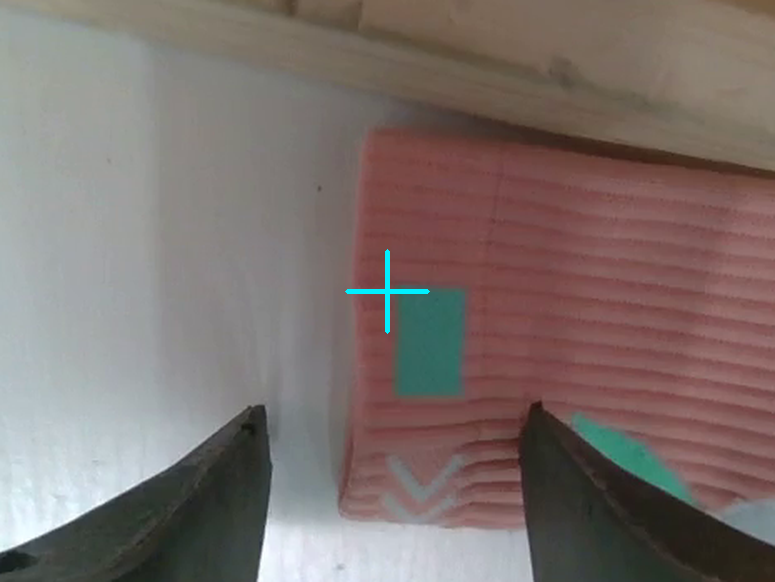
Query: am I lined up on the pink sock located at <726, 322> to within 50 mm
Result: no
